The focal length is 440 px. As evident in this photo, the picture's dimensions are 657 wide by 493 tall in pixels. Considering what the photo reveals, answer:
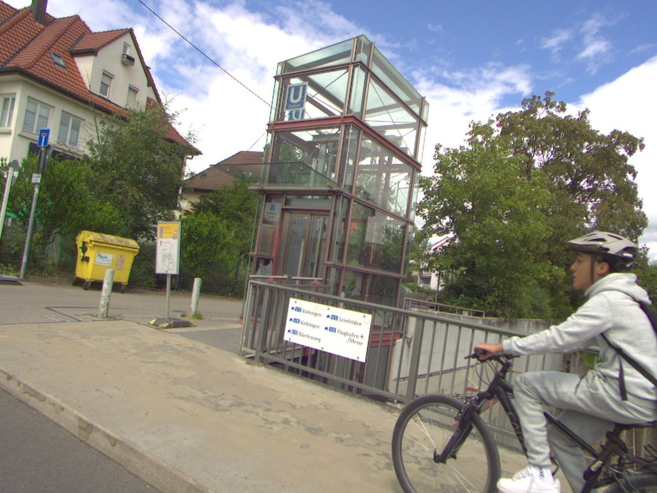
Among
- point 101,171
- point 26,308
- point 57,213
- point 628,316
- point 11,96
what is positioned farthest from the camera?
point 11,96

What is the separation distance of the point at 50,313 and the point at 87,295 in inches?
137

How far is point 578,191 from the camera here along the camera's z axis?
32105 millimetres

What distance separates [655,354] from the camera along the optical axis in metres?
1.79

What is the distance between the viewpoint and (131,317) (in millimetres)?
7946

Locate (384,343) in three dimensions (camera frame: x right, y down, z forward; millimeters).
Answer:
(1143, 1889, 8809)

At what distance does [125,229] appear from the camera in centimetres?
1439

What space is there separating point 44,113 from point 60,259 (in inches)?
405

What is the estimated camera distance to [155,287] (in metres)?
14.3

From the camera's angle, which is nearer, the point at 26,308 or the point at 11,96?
the point at 26,308

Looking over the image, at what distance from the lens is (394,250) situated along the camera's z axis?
87.9 ft

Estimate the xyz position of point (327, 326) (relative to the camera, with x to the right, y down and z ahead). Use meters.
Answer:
(-0.01, 0.88, 4.96)

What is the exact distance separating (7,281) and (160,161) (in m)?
6.77

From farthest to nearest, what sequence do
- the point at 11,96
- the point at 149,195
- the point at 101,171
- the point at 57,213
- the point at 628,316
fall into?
the point at 11,96
the point at 101,171
the point at 149,195
the point at 57,213
the point at 628,316

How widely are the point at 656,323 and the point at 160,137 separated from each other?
1494cm

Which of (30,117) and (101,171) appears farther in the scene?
(30,117)

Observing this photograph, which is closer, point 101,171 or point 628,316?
point 628,316

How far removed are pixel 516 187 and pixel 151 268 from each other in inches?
524

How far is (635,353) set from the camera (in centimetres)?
186

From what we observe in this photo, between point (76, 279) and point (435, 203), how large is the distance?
12.5m

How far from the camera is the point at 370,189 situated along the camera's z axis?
8.64 metres

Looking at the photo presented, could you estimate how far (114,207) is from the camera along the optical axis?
14298 mm

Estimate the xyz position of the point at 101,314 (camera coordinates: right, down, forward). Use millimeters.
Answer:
(-3761, 1099, 7419)
